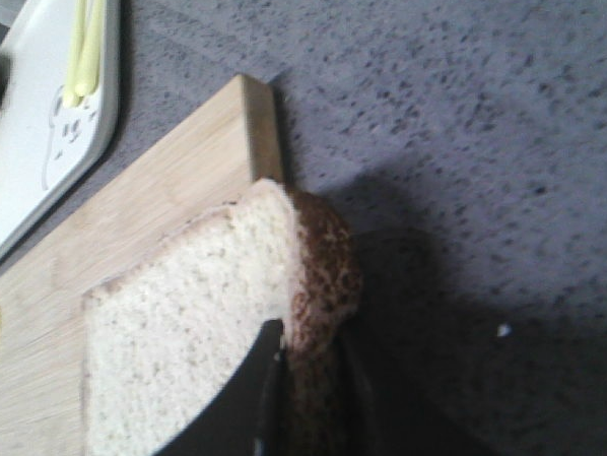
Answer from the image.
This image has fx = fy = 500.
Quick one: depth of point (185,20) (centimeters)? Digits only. 27.9
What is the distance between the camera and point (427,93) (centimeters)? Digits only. 15.1
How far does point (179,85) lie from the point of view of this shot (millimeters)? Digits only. 268
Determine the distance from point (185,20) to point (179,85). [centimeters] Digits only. 4.1
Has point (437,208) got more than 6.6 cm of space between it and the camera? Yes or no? yes
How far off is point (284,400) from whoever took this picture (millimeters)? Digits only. 92
